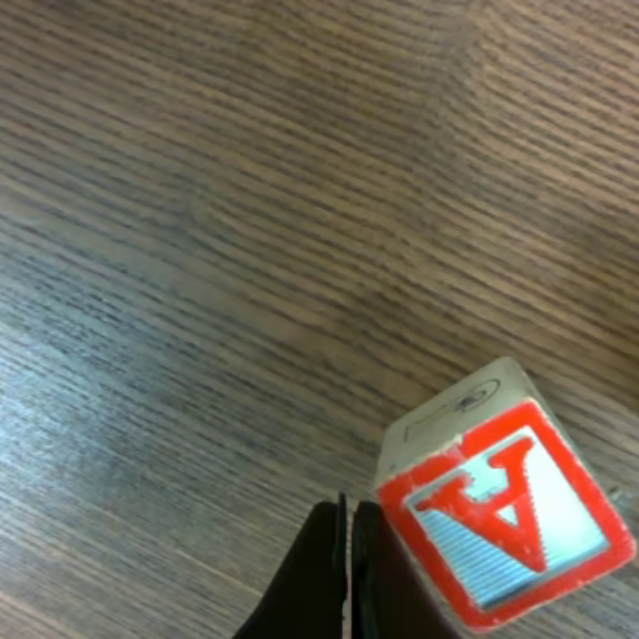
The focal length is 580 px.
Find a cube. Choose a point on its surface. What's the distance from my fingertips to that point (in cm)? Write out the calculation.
Where the fingertips would meet: at (346, 529), depth ≈ 9.5 cm
Cube: at (501, 513), depth ≈ 8.8 cm
Forward = object depth - fingertip depth = 8.8 - 9.5 = -0.7 cm
Right of the fingertips ≈ 2.4 cm
Down from the fingertips ≈ -0.5 cm
Total distance = √(forward² + right² + down²) = √((-0.7)² + 2.4² + (-0.5)²) = 2.5 cm
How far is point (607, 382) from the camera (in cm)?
11.0
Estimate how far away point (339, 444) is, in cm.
12.1
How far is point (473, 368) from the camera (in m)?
0.114
